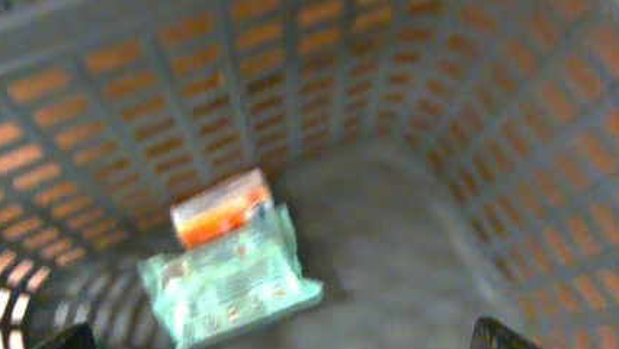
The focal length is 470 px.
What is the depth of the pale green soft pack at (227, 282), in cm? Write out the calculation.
Physical span ≈ 11.7 cm
Endpoints: (154, 313), (295, 254)
Span in the image = √((295 − 154)² + (313 − 254)²) = 153 px
Depth = focal length × physical span ÷ span in the image = 470 × 11.7 ÷ 153 = 35.9 cm
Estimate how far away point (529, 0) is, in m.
0.25
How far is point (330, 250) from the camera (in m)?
0.39
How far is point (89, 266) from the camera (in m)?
0.38
